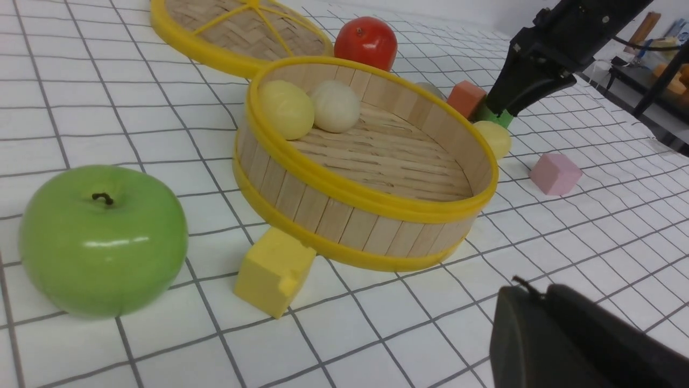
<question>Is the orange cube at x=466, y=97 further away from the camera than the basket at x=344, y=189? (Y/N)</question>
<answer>Y</answer>
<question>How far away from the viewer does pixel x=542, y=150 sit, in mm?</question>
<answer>635 mm</answer>
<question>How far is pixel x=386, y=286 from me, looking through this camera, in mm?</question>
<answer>351 mm</answer>
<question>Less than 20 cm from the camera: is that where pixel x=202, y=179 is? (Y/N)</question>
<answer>N</answer>
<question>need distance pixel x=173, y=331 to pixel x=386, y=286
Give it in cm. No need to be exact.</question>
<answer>15 cm</answer>
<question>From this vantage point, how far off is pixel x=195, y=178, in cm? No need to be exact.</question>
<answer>37 cm</answer>
